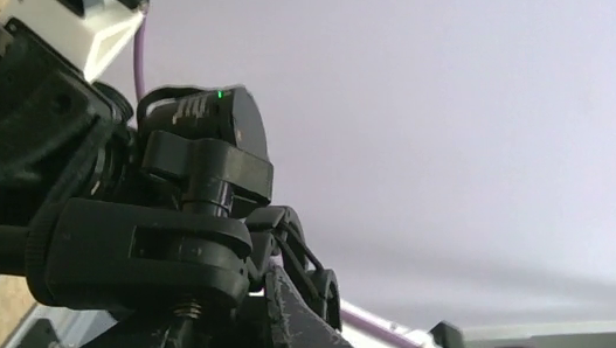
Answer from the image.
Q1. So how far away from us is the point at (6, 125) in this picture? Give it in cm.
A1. It's about 16.0 cm away.

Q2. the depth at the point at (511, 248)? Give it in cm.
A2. About 71.8 cm.

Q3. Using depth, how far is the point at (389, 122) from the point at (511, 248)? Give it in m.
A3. approx 0.271 m

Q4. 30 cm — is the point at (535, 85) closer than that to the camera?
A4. No.

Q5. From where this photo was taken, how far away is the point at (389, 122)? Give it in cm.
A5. 60.7 cm from the camera.

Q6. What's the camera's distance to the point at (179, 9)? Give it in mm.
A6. Roughly 538 mm from the viewpoint.

